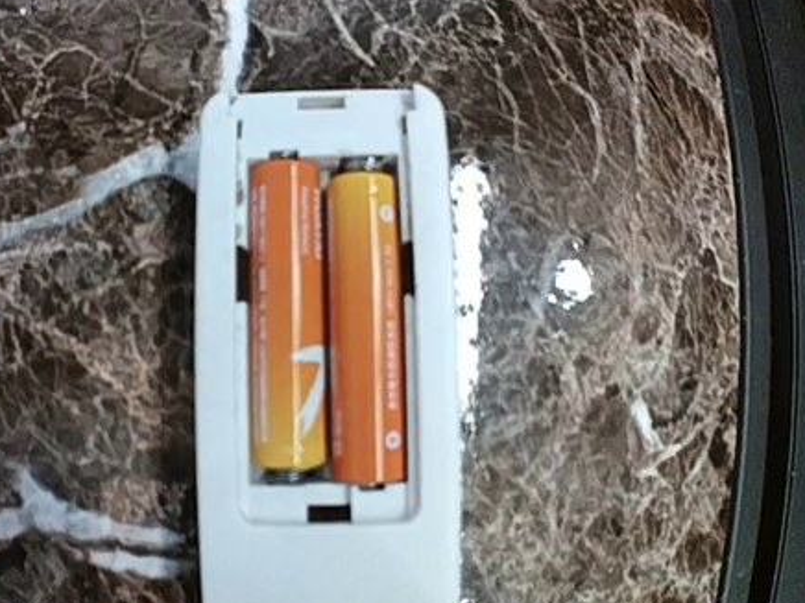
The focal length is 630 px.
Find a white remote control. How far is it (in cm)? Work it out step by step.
Pixel: (331, 602)
Opposite edges: (194, 415), (460, 415)
Apparent span = 460 − 194 = 266 px
Actual span ≈ 3.6 cm
Distance from the camera = focal length × actual span / apparent span = 630 × 3.6 / 266 = 8.5 cm
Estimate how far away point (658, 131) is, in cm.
12.0
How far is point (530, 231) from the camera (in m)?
0.112
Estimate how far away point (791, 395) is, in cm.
11.6
